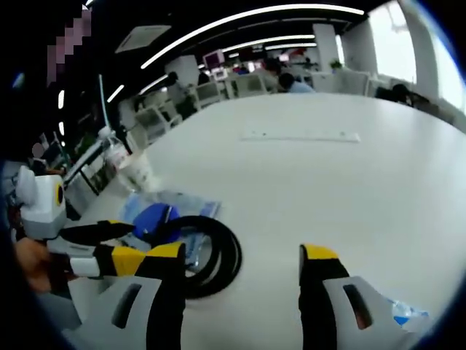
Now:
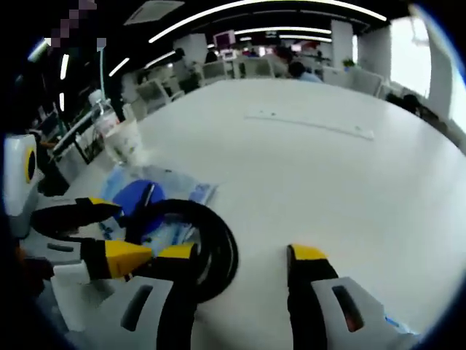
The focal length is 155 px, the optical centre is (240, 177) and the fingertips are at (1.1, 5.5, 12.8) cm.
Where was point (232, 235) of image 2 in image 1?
[237, 239]
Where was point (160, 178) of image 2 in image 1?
[173, 200]
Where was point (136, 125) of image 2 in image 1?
[146, 157]
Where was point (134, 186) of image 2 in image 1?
[151, 209]
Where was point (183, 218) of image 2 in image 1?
[197, 229]
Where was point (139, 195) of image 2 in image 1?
[158, 215]
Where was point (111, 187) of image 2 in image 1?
[129, 211]
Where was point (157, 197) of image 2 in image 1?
[174, 216]
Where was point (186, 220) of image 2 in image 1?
[199, 231]
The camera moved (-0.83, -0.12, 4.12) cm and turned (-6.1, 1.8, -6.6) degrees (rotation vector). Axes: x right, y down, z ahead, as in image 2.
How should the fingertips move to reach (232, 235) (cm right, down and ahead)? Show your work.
Match in image 1: (237, 239)
Lens distortion: small
Without the rotation = (237, 239) rotated by (6.1, -1.8, 6.6) degrees = (226, 220)
Disparity in y = 220 - 235 = -15 px
Pixels from centre = 220 - 177 = 43 px
Depth = (focal length × move down - pixels from centre × move ahead) / disparity = (155 × (-0.12) - 43 × 4.12) / (-15) = (-18.6 - 177.16) / (-15) = -195.76 / (-15) = 13.1 cm
Right of the camera ≈ -0.6 cm
Down from the camera ≈ 5.1 cm
From the fingertips = (right, down, depth) - fingertips = (-0.6, 5.1, 13.1) - (1.1, 5.5, 12.8) = (-1.7, -0.4, 0.3) cm
Between the fingers? yes
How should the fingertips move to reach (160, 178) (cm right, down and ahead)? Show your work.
Match in image 1: (173, 200)
Lens distortion: small
Without the rotation = (173, 200) rotated by (6.1, -1.8, 6.6) degrees = (166, 175)
Disparity in x = 166 - 160 = 6 px, too small to triangulate
Depth by eye ≈ 19.4 cm
Right of the camera ≈ -11.0 cm
Down from the camera ≈ 0.1 cm
From the fingertips = (right, down, depth) - fingertips = (-11.0, 0.1, 19.4) - (1.1, 5.5, 12.8) = (-12.1, -5.4, 6.6) cm
Between the fingers? no
